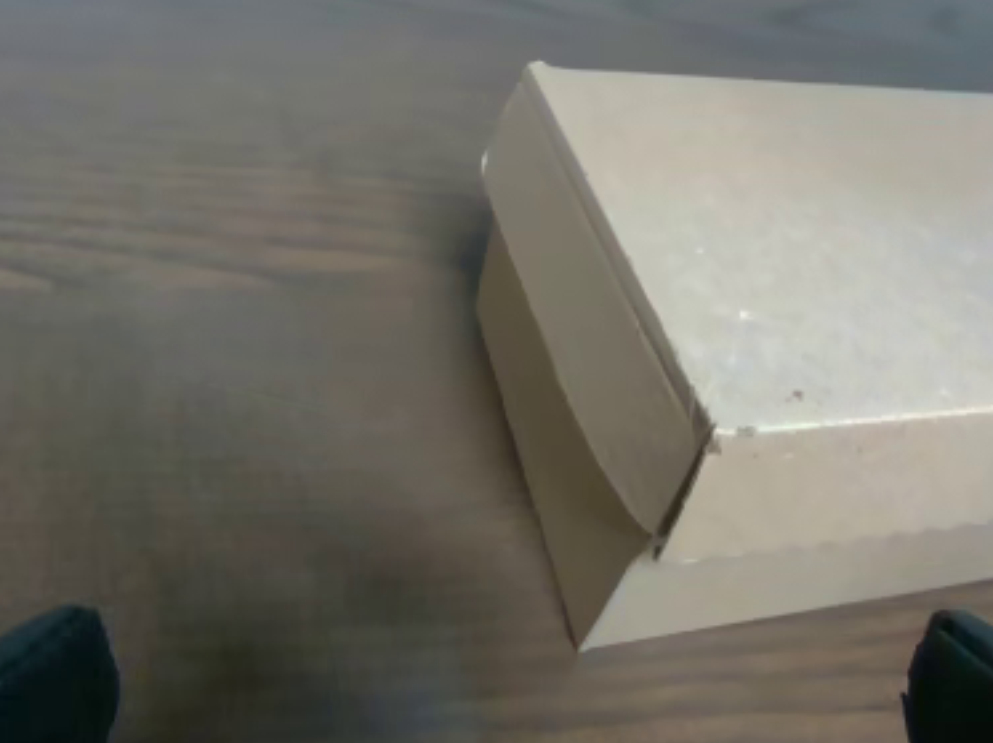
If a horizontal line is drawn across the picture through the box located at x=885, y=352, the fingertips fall below it.
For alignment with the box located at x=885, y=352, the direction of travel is right.
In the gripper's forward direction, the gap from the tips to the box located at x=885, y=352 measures 9.8 cm.
